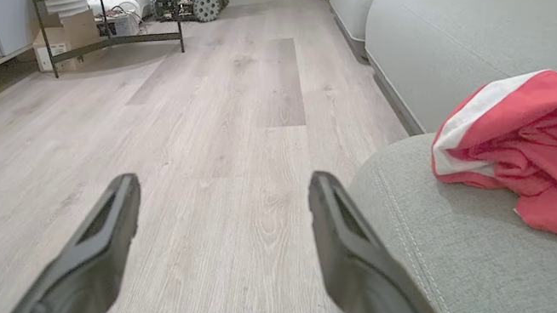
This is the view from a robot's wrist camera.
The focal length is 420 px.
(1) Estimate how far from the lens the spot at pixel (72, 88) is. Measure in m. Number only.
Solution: 1.98
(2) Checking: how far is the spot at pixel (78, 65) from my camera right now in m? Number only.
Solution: 2.32
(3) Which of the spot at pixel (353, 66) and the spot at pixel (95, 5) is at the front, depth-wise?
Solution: spot at pixel (353, 66)
